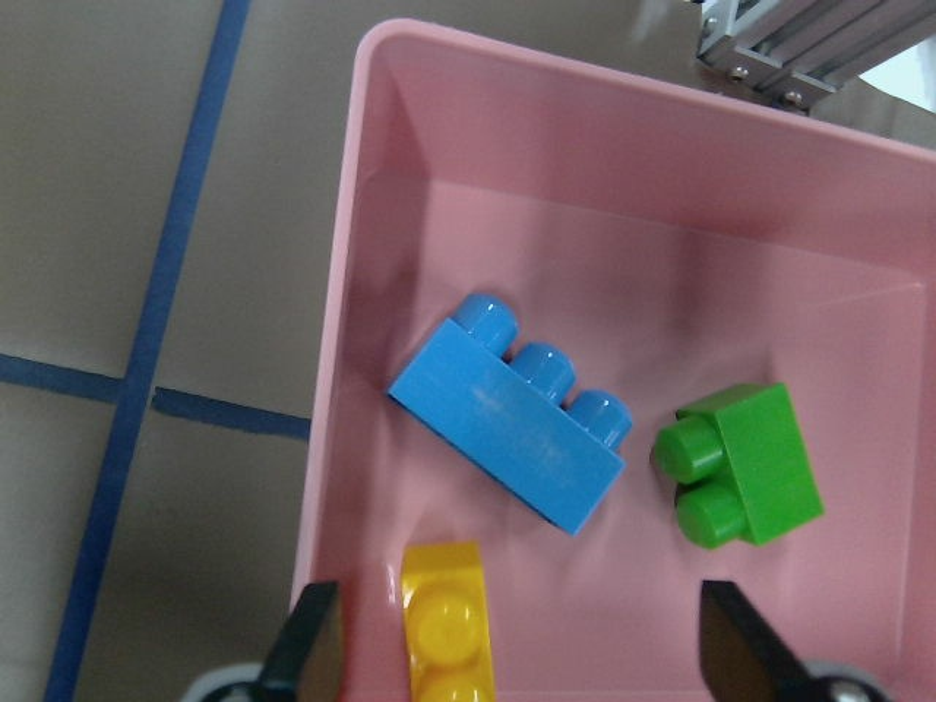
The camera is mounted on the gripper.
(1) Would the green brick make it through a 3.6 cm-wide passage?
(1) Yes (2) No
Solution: 2
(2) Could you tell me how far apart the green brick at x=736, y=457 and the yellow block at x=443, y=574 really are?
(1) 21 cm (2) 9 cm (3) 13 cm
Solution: 3
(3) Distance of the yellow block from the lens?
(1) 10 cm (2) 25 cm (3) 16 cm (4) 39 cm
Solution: 2
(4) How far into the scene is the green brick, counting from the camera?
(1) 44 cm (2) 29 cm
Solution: 2
